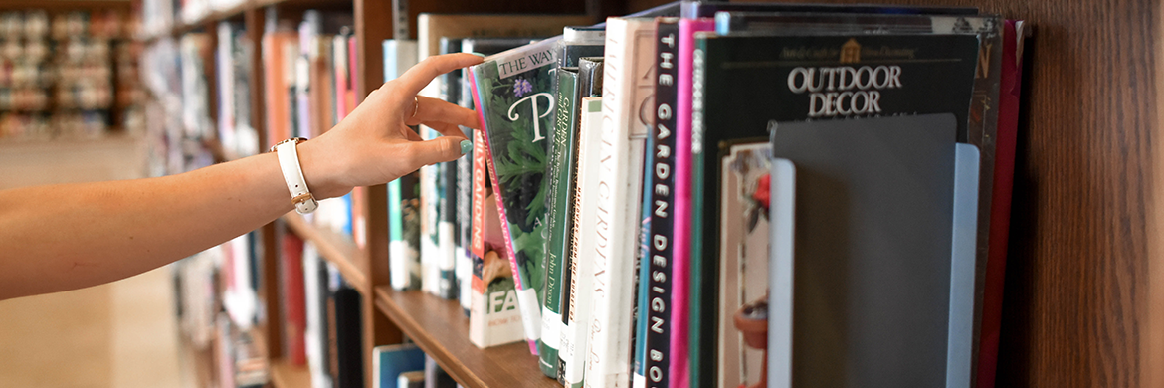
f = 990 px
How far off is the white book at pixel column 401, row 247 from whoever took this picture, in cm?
99.8 cm

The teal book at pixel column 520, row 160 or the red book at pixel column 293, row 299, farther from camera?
the red book

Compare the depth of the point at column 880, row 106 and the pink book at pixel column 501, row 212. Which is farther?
the pink book at pixel column 501, row 212

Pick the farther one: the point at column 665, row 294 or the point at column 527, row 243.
the point at column 527, row 243

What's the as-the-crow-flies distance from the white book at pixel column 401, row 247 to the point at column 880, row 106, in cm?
54.3 cm

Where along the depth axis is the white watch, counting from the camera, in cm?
81.9 cm

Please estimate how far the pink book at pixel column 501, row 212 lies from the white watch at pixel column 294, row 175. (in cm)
17.7 cm

